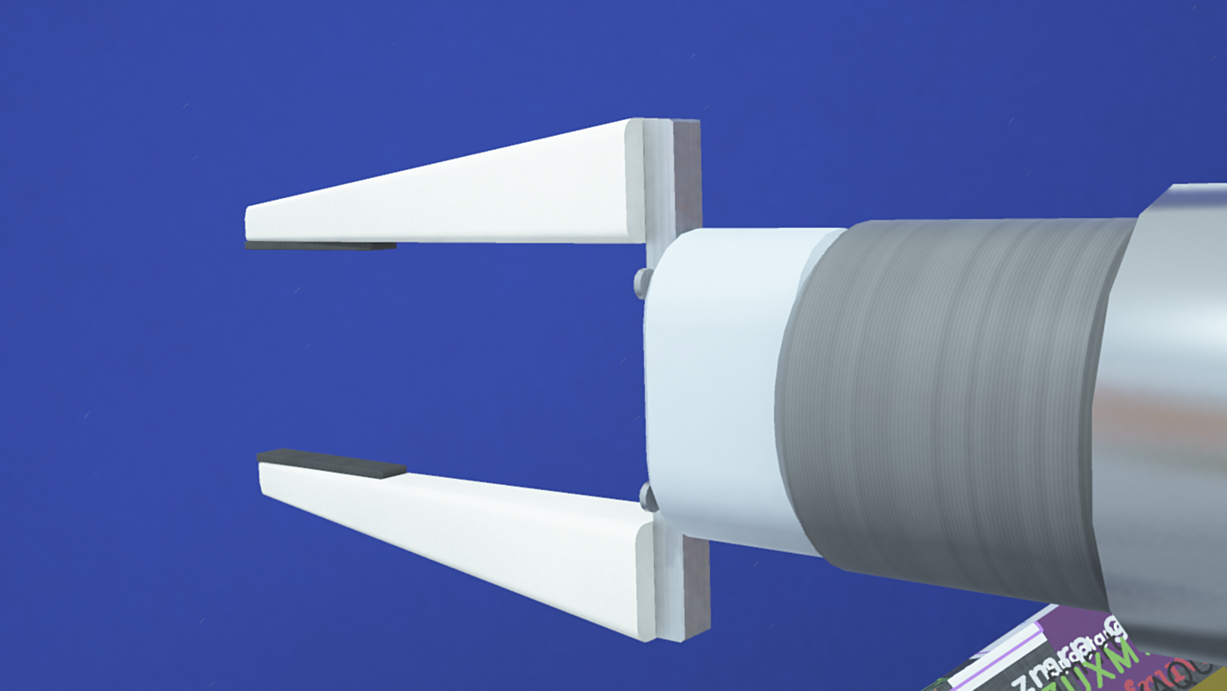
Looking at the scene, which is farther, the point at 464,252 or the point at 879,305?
the point at 464,252

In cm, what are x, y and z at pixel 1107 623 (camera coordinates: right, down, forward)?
(21.2, 11.9, 61.8)

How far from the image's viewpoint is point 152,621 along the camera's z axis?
1.25 metres

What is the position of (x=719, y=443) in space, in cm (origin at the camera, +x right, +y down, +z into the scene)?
(1.6, 1.5, 21.6)

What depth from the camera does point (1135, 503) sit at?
0.537 ft

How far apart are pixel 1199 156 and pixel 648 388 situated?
125.3cm

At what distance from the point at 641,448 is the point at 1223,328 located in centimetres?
112.3

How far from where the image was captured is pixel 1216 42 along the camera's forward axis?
4.484 feet

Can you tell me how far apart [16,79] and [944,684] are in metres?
1.11

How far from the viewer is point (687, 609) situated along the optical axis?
23.8cm

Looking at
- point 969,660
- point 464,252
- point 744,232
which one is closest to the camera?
point 744,232

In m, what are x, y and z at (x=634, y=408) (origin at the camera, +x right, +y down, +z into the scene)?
(0.019, 0.056, 1.286)

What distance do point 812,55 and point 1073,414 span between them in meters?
1.24

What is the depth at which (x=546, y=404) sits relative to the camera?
128.8cm

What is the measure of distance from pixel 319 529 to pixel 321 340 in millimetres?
171

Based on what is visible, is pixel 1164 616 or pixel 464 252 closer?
pixel 1164 616

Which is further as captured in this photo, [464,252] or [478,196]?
[464,252]

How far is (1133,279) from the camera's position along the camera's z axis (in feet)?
0.55

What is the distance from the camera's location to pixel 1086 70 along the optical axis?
136.1 cm

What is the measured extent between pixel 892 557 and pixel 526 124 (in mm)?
1187

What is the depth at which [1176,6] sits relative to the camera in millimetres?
1376

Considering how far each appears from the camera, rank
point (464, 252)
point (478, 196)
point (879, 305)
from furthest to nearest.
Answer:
point (464, 252), point (478, 196), point (879, 305)

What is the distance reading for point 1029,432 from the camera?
174 mm
